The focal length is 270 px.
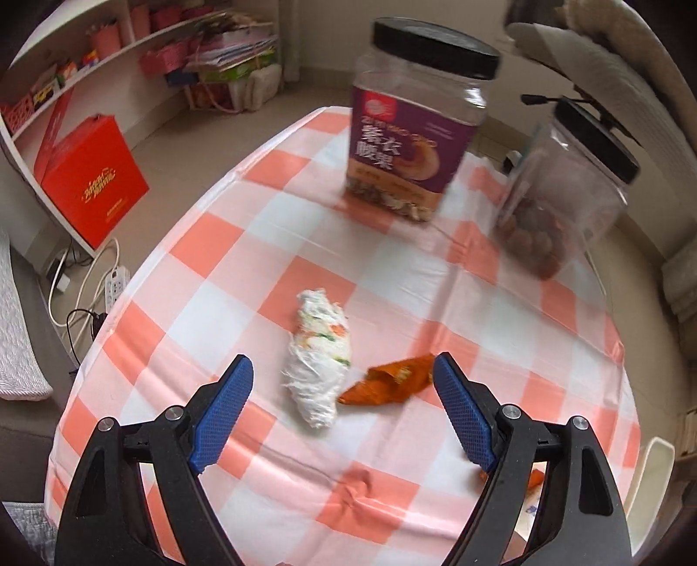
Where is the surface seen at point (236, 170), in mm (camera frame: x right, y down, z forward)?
(-120, -132, 266)

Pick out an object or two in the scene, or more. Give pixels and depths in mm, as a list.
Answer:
- crumpled tissue (317, 355): 151 mm

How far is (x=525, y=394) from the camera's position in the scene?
169mm

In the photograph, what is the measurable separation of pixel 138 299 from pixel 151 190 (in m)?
0.657

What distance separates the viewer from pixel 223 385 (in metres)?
0.085

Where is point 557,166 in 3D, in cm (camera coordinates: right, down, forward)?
(16.0, -9.1, 13.6)

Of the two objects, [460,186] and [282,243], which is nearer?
[282,243]

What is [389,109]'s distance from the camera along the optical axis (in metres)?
0.149

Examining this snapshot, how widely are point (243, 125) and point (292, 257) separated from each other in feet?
2.757

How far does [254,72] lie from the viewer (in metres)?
0.690

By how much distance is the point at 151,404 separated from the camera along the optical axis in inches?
5.99

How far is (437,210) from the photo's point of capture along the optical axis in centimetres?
24.5

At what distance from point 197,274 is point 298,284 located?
0.090 metres

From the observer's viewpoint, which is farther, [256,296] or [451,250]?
[451,250]

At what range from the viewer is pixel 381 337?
187 millimetres

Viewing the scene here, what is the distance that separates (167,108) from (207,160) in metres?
0.558

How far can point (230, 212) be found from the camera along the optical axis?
236mm

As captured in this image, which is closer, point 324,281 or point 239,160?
point 324,281
